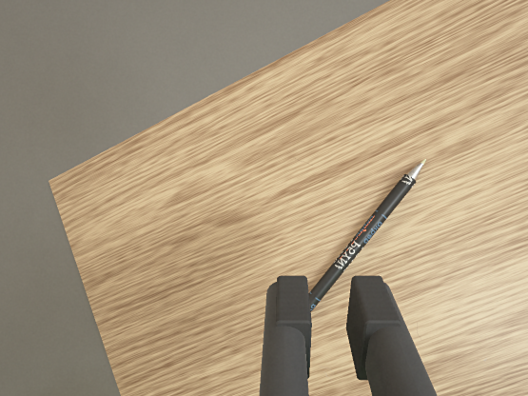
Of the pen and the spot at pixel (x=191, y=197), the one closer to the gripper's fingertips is the pen.
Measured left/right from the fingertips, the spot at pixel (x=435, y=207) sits 7 cm right.
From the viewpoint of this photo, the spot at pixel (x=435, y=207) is 20 cm away.
